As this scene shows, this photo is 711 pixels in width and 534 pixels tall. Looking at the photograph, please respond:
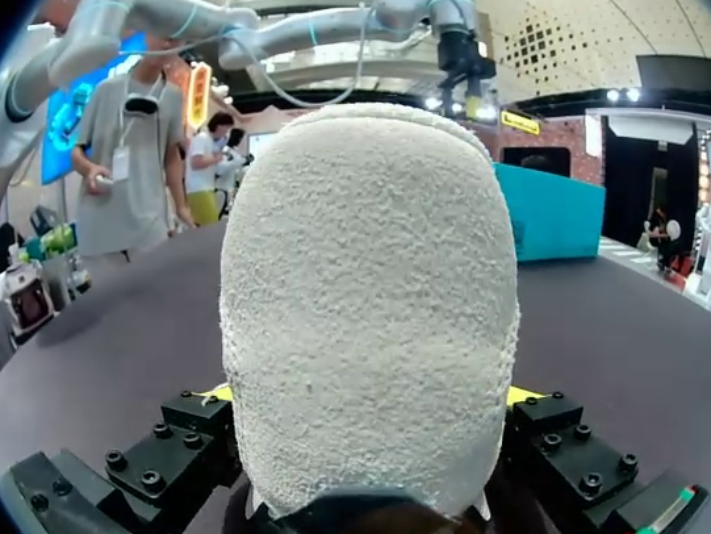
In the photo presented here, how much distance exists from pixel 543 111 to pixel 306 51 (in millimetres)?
5737

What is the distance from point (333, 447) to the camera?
4.4 cm

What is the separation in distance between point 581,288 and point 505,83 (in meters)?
7.04

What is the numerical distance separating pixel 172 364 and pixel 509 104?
23.415 feet

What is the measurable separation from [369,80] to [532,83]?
13.013 feet

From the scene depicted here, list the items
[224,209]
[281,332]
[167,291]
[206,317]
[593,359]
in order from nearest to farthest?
[281,332]
[593,359]
[206,317]
[167,291]
[224,209]

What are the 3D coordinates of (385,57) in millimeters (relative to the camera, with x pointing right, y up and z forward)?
(591, 4805, 4973)

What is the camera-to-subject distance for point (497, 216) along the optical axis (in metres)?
0.05

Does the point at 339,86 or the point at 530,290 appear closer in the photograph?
the point at 530,290

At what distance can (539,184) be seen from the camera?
32.2 cm

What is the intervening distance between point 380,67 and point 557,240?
6.63 m

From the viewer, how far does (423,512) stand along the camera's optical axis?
3.6cm

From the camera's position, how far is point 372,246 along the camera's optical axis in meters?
0.05

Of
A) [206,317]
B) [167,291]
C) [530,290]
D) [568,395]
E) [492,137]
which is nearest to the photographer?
[568,395]

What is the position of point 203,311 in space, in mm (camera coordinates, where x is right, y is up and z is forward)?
(-152, -42, 244)

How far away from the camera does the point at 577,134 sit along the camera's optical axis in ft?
14.26

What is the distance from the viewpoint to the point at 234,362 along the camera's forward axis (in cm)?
5.3

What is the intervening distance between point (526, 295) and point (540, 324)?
0.06m

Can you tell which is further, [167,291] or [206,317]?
[167,291]

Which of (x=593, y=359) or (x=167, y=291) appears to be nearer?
(x=593, y=359)

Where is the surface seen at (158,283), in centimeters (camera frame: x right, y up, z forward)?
(-28.2, -1.9, 32.2)

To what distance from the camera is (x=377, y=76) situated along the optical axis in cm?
541.4

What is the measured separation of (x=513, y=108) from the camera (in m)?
4.87
